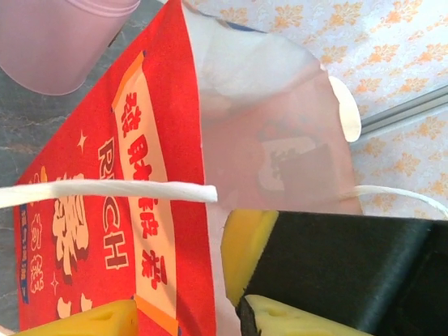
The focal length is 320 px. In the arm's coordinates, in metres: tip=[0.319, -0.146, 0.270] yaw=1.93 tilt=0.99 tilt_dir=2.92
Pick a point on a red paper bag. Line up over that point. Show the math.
Red paper bag: at (90, 251)
Where the gripper would land: (184, 312)
Gap right in the image: about -0.002 m
Gap up in the image: about 0.027 m
Image right, in the arm's axes = (cos(yaw), sin(yaw)) = (cos(1.93), sin(1.93)) = (-0.352, 0.936)
Image up, in the arm's axes = (-sin(yaw), cos(yaw)) = (-0.936, -0.352)
Move = gap right * image right + gap up * image up = -0.002 * (-0.352, 0.936) + 0.027 * (-0.936, -0.352) = (-0.025, -0.011) m
New position = tip + move = (0.319, -0.146) + (-0.025, -0.011) = (0.294, -0.157) m
Distance to move = sqrt((-0.025)^2 + (-0.011)^2) = 0.027 m
Lined up already (within 0.02 m)? 0.027 >= 0.02, so no
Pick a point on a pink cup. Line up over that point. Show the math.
Pink cup: at (47, 42)
Where the gripper would land: (184, 312)
Gap right in the image: about -0.020 m
Gap up in the image: about 0.223 m
Image right, in the arm's axes = (cos(yaw), sin(yaw)) = (cos(1.93), sin(1.93)) = (-0.352, 0.936)
Image up, in the arm's axes = (-sin(yaw), cos(yaw)) = (-0.936, -0.352)
Move = gap right * image right + gap up * image up = -0.020 * (-0.352, 0.936) + 0.223 * (-0.936, -0.352) = (-0.202, -0.097) m
New position = tip + move = (0.319, -0.146) + (-0.202, -0.097) = (0.117, -0.243) m
Distance to move = sqrt((-0.202)^2 + (-0.097)^2) = 0.224 m
Lined up already (within 0.02 m)? 0.224 >= 0.02, so no
